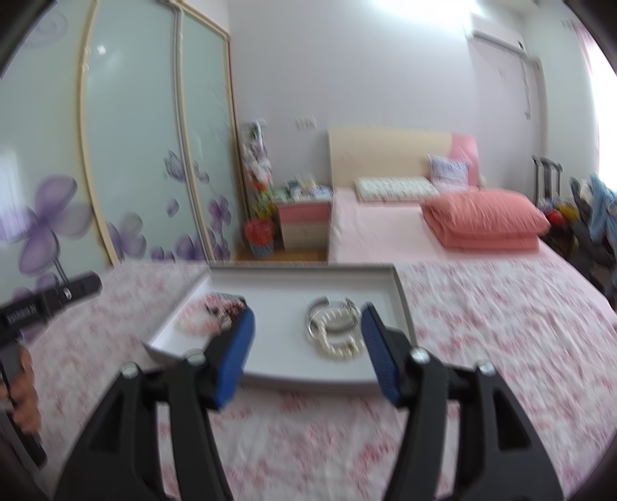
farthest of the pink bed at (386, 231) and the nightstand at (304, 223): the nightstand
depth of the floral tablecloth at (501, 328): 0.23 m
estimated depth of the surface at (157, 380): 0.06 m
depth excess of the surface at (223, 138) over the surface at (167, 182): 0.62 m
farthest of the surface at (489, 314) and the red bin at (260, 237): the red bin at (260, 237)
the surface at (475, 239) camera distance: 0.95 m
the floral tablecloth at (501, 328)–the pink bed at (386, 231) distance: 1.09 m
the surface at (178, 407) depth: 0.05 m
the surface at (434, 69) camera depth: 1.53 m
